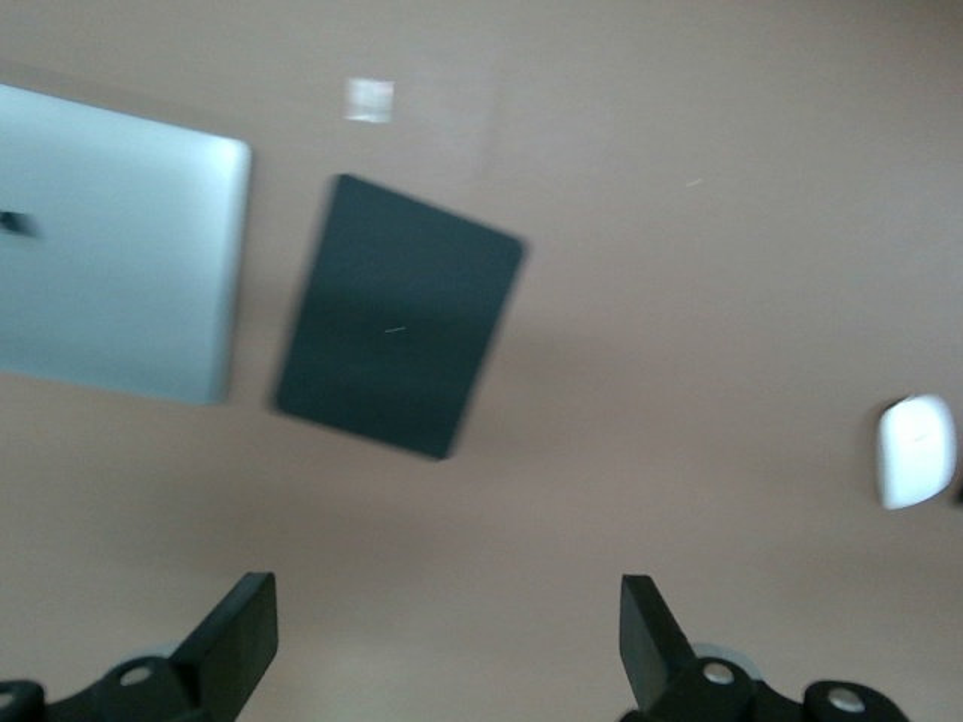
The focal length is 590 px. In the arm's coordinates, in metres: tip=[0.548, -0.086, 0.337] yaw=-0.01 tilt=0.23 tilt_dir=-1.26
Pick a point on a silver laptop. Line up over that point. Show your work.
Silver laptop: pixel (122, 206)
Spot straight below the gripper: (442, 320)
Error right in the image: about -0.234 m
Error up in the image: about 0.100 m
Image right, in the arm's axes = (cos(yaw), sin(yaw)) = (cos(-0.01), sin(-0.01)) = (1.000, -0.010)
Image up, in the arm's axes = (-sin(yaw), cos(yaw)) = (0.010, 1.000)
Move = error right * image right + error up * image up = -0.234 * (1.000, -0.010) + 0.100 * (0.010, 1.000) = (-0.233, 0.102) m
Target = tip + move = (0.548, -0.086) + (-0.233, 0.102) = (0.315, 0.016) m
Distance to move = sqrt((-0.233)^2 + 0.102^2) = 0.254 m
Lined up to begin with (within 0.02 m)? 0.254 >= 0.02, so no
